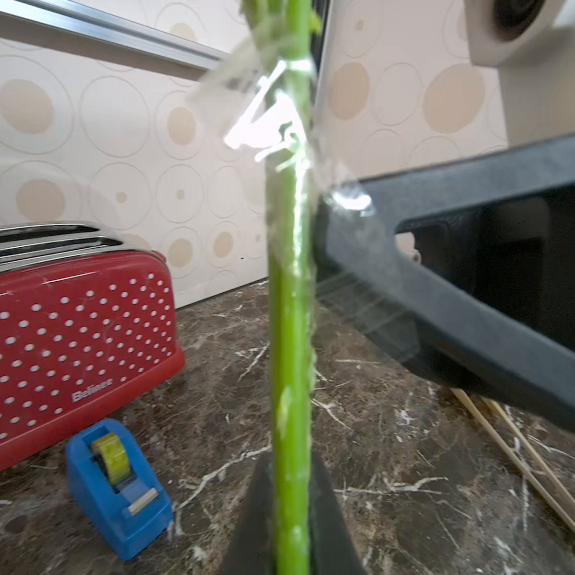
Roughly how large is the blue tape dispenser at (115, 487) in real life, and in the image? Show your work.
Physical size ≈ 12.1 cm
Opposite edges: (82, 431), (148, 544)
Size in pixels = √((148 - 82)² + (544 - 431)²) = 131 px
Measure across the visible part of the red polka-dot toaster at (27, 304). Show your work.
Physical size ≈ 23.9 cm
Opposite edges: (13, 226), (53, 443)
Size in pixels = √((53 - 13)² + (443 - 226)²) = 221 px
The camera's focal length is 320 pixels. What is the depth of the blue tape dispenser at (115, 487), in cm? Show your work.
Distance = focal length × physical size / size in pixels = 320 × 12.1 / 131 = 29.6 cm
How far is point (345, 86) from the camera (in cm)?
71.4
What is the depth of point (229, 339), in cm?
59.0
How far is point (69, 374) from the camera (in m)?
0.35
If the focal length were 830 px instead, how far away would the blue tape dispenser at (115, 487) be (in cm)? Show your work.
Distance = focal length × physical size / size in pixels = 830 × 12.1 / 131 = 76.7 cm
